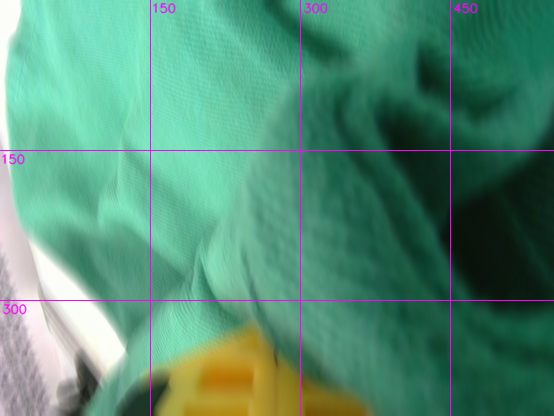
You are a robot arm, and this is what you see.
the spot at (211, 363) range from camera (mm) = 74
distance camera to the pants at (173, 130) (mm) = 129
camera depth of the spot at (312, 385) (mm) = 66
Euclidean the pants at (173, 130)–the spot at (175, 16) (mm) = 38
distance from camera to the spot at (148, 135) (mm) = 139
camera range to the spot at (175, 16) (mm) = 114
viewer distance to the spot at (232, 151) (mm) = 114
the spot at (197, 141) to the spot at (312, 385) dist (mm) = 89
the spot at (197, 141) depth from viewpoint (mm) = 123
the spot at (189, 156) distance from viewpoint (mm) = 128
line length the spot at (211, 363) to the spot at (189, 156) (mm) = 78
